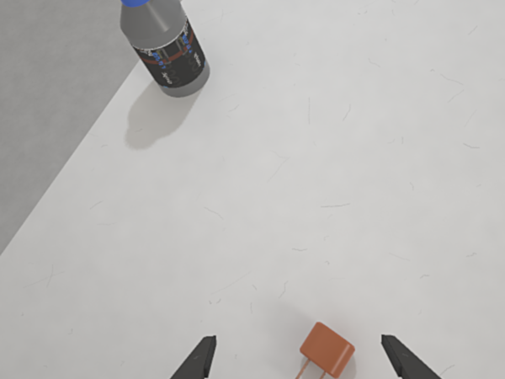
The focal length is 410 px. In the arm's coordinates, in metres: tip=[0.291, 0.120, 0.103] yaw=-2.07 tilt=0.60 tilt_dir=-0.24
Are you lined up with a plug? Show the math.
Plug: pixel (326, 351)
Going straight down, the gripper lands at: (319, 354)
Offset right in the image ~ 0.004 m
Offset up in the image ~ 0.002 m
Image right, in the arm's axes = (cos(yaw), sin(yaw)) = (cos(-2.07), sin(-2.07)) = (-0.479, -0.878)
Image up, in the arm's axes = (-sin(yaw), cos(yaw)) = (0.878, -0.479)
Move = offset right * image right + offset up * image up = 0.004 * (-0.479, -0.878) + 0.002 * (0.878, -0.479) = (0.000, -0.004) m
Goal = tip + move = (0.291, 0.120) + (0.000, -0.004) = (0.291, 0.116) m
Length of the move = sqrt(0.000**2 + (-0.004)**2) = 0.004 m
Lined up (within 0.02 m)? 0.004 < 0.02, so yes
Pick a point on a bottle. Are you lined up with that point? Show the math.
Bottle: pixel (162, 36)
Going straight down, the gripper lands at: (319, 354)
Offset right in the image ~ -0.111 m
Offset up in the image ~ 0.240 m
Image right, in the arm's axes = (cos(yaw), sin(yaw)) = (cos(-2.07), sin(-2.07)) = (-0.479, -0.878)
Image up, in the arm's axes = (-sin(yaw), cos(yaw)) = (0.878, -0.479)
Move = offset right * image right + offset up * image up = -0.111 * (-0.479, -0.878) + 0.240 * (0.878, -0.479) = (0.264, -0.018) m
Goal = tip + move = (0.291, 0.120) + (0.264, -0.018) = (0.555, 0.102) m
Length of the move = sqrt(0.264**2 + (-0.018)**2) = 0.265 m
Lined up (within 0.02 m)? 0.265 >= 0.02, so no
